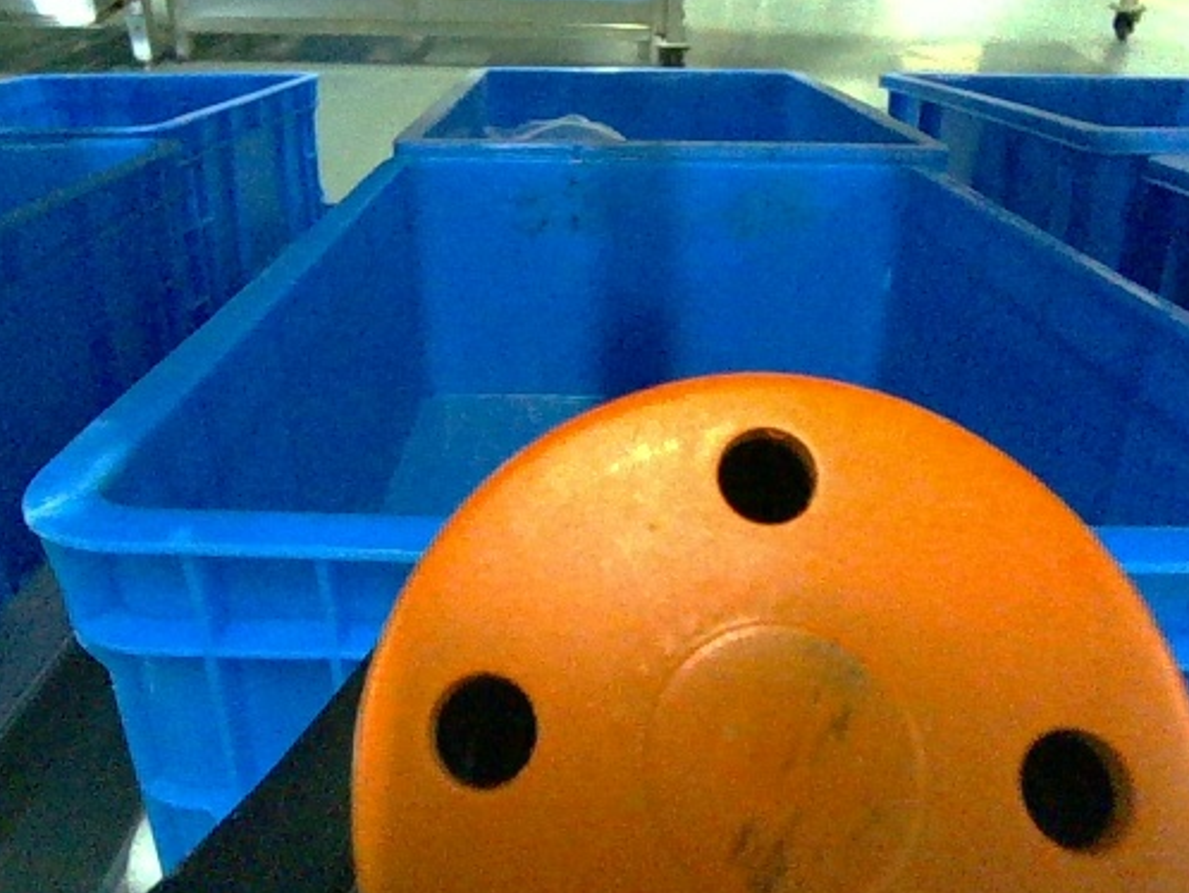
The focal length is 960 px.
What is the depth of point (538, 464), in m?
0.075
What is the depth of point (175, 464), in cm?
24.5
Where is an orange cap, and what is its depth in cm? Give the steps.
Position in the image: (781, 688)
Edges: (380, 644), (1166, 644)
Size in the image = 1166 - 380 = 786 px
Physical size ≈ 5.6 cm
Distance = focal length · physical size / size in the image = 960 · 5.6 / 786 = 6.8 cm
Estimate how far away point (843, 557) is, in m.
0.068
